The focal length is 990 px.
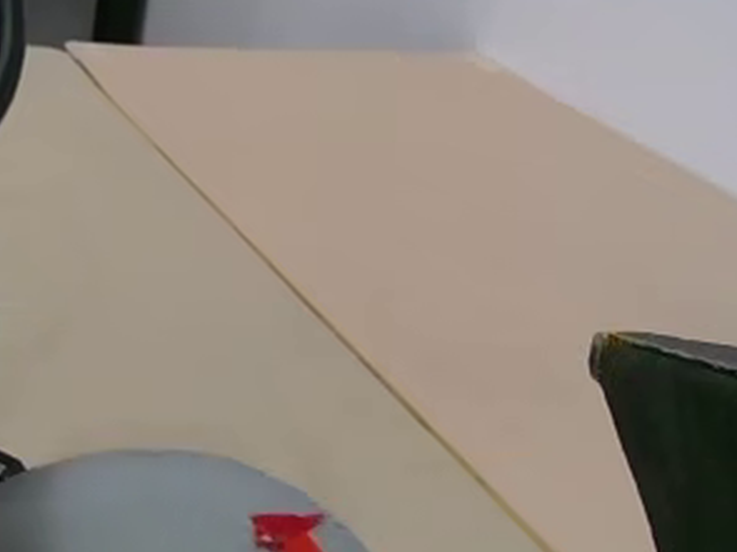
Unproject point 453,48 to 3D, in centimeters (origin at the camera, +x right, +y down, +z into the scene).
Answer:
(7.0, -19.3, 85.4)

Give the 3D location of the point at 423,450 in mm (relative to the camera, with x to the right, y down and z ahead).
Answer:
(19, 64, 371)

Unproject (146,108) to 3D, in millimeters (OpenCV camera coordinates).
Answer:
(-136, -103, 591)

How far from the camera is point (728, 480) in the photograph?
8.4 centimetres

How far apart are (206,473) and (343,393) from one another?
0.292 m

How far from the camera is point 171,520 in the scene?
94mm

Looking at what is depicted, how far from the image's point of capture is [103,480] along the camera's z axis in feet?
0.317

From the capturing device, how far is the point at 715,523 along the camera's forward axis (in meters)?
0.086

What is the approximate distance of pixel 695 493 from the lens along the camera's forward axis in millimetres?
89

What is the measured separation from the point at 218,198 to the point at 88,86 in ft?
0.562

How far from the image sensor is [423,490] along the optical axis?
350 mm

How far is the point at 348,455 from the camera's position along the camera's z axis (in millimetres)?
358

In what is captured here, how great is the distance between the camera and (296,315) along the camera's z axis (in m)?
0.431

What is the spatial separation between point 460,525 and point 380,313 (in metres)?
0.130

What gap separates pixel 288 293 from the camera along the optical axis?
447mm
